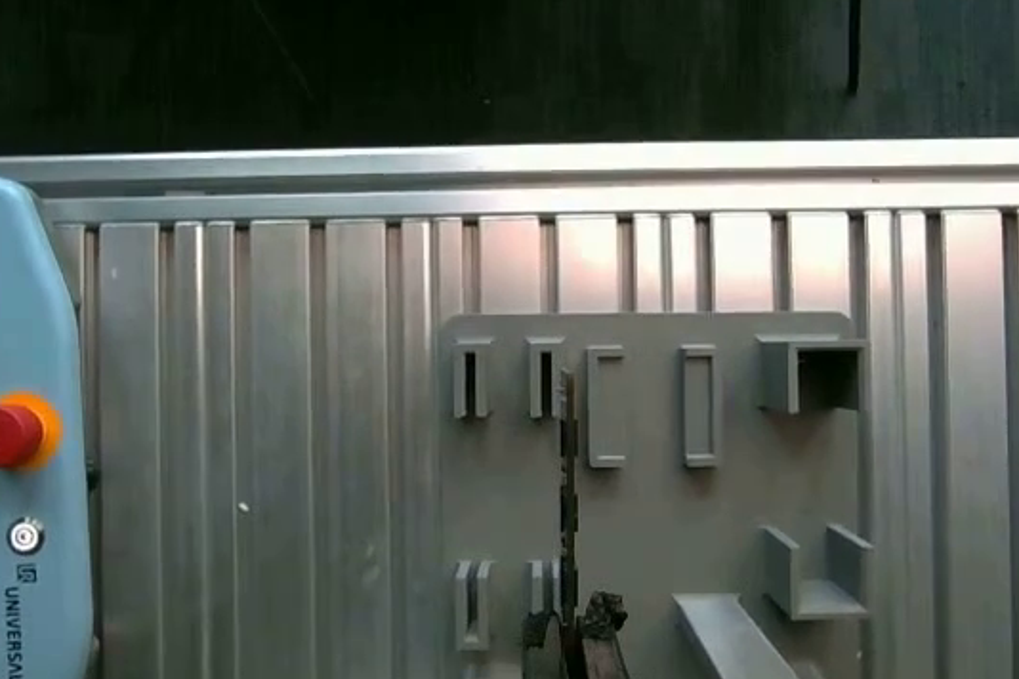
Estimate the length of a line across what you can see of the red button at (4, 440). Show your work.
Actual span ≈ 2.8 cm
Endpoints: (4, 405), (4, 468)
Apparent span = 468 − 405 = 63 px
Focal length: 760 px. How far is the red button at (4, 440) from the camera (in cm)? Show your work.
Distance from the camera = focal length × actual span / apparent span = 760 × 2.8 / 63 = 33.8 cm
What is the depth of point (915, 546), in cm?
38.1
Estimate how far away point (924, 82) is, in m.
1.22
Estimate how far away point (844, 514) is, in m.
0.38
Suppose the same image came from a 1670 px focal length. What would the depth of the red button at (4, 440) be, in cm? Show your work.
Distance from the camera = focal length × actual span / apparent span = 1670 × 2.8 / 63 = 74.2 cm
